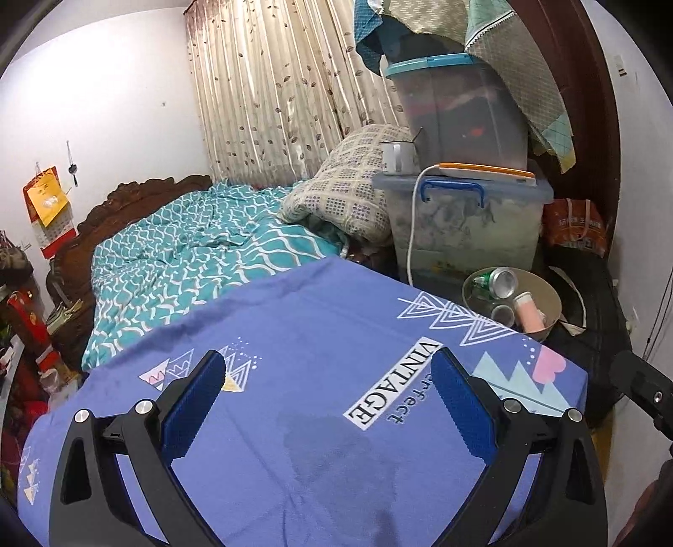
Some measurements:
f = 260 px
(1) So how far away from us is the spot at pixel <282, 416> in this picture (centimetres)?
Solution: 29.3
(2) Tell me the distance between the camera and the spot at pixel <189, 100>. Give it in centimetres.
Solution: 174.2
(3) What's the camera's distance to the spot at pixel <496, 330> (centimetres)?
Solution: 32.2
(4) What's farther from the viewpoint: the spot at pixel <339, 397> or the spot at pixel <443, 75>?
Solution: spot at pixel <443, 75>
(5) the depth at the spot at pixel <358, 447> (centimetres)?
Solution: 23.8
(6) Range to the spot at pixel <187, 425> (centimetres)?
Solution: 7.0
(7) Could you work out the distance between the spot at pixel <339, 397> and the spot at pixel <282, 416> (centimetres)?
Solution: 7.7
